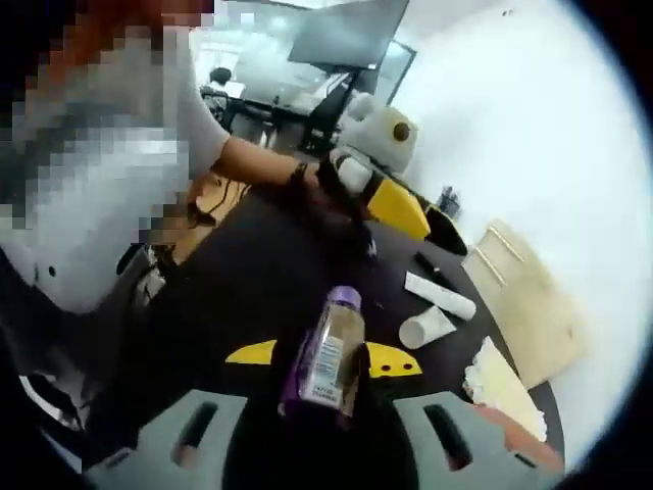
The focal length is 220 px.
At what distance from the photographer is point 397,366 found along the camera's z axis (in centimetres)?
7.8

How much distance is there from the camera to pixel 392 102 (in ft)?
6.677

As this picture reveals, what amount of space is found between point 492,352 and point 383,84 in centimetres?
272.2

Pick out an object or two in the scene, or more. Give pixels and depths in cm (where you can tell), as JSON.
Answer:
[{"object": "clear bottle", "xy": [329, 346]}, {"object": "black table", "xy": [255, 265], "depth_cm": 17.9}, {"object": "yellow fluffy cloth", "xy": [500, 388]}]

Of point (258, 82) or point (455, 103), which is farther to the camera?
point (258, 82)

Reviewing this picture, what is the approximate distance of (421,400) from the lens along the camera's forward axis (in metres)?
0.051

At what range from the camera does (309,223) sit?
0.922 ft

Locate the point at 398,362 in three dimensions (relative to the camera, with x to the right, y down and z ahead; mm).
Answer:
(33, 52, 81)

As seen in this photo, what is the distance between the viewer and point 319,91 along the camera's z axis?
0.692 m

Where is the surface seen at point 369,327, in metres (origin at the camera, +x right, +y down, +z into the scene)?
(0.039, 0.072, 0.176)

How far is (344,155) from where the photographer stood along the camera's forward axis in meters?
0.179

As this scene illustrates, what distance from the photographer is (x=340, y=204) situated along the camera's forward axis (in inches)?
10.01

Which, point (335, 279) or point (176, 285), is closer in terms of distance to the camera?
point (176, 285)

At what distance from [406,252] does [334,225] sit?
136 millimetres

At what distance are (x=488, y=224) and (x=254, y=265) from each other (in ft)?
2.493

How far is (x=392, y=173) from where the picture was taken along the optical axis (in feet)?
0.713

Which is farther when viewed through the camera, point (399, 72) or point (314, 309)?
point (399, 72)

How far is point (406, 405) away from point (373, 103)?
0.772 feet
